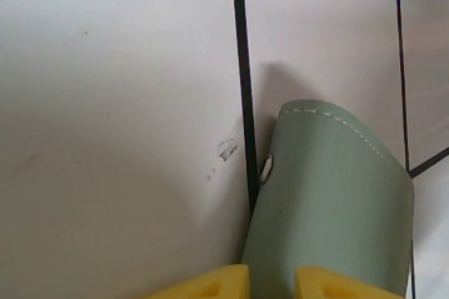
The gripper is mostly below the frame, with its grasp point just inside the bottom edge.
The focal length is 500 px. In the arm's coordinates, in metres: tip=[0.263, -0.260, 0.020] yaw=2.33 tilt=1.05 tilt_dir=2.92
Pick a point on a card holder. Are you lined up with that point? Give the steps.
Card holder: pixel (335, 194)
Going straight down, the gripper lands at: (269, 287)
Gap right in the image ≈ 0.020 m
Gap up in the image ≈ 0.015 m
Image right, in the arm's axes = (cos(yaw), sin(yaw)) = (cos(2.33), sin(2.33)) = (-0.688, 0.725)
Image up, in the arm's axes = (-sin(yaw), cos(yaw)) = (-0.725, -0.688)
Move = gap right × image right + gap up × image up = 0.020 × (-0.688, 0.725) + 0.015 × (-0.725, -0.688) = (-0.025, 0.004) m
Goal = tip + move = (0.263, -0.260) + (-0.025, 0.004) = (0.238, -0.256) m
Distance to move = √((-0.025)² + 0.004²) = 0.025 m
Lined up (within 0.02 m)? 0.025 ≥ 0.02, so no
